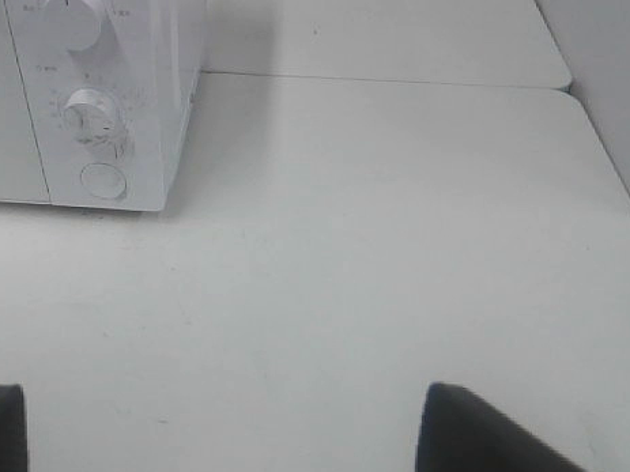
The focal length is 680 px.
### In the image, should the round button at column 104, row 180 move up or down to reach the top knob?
up

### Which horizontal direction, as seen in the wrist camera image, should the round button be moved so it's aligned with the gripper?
right

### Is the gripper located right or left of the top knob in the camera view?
right

